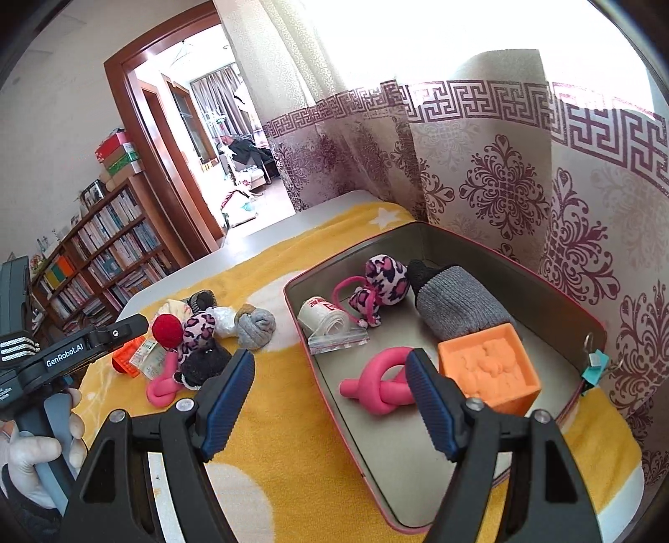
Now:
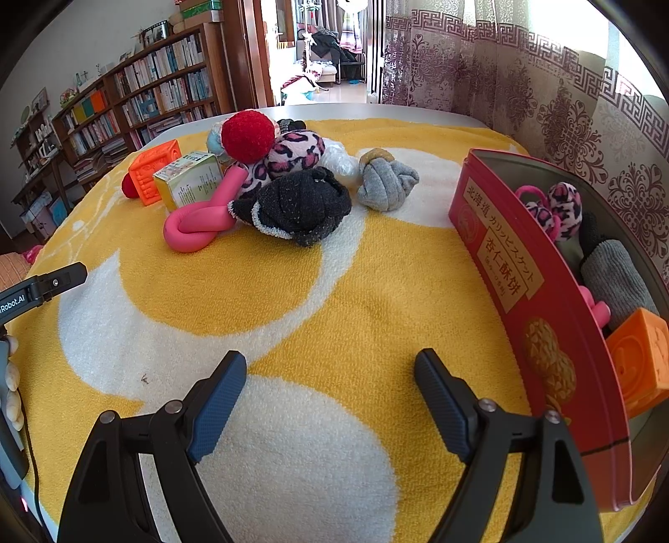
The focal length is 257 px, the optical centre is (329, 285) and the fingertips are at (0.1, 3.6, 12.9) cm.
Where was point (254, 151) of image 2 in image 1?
[173, 341]
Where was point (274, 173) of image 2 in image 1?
[191, 347]
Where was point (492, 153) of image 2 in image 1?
[305, 274]
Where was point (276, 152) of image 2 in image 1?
[185, 336]
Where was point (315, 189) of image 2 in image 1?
[204, 359]
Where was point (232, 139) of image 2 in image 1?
[159, 339]
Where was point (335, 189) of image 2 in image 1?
[217, 352]
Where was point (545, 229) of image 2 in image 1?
[363, 311]
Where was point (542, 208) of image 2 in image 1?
[361, 290]
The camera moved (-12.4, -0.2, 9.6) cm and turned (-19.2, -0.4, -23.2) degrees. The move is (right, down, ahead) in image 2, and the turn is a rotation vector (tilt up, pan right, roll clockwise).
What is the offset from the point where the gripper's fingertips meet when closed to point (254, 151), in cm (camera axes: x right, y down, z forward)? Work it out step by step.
Match in image 1: (173, 341)
Lens distortion: too large to triangulate
Depth by eye ≈ 15.7 cm
Right of the camera ≈ -5.3 cm
Down from the camera ≈ -9.4 cm
Offset = (right, down, depth) - fingertips = (-5.3, -9.4, 15.7) - (0.1, 3.6, 12.9) = (-5.4, -13.0, 2.8) cm
Between the fingers? no
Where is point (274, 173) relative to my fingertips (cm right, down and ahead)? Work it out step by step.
Match in image 1: (191, 347)
Lens distortion: too large to triangulate
Depth by eye ≈ 17.8 cm
Right of the camera ≈ -4.2 cm
Down from the camera ≈ -8.5 cm
Offset = (right, down, depth) - fingertips = (-4.2, -8.5, 17.8) - (0.1, 3.6, 12.9) = (-4.3, -12.1, 4.9) cm
Between the fingers? no
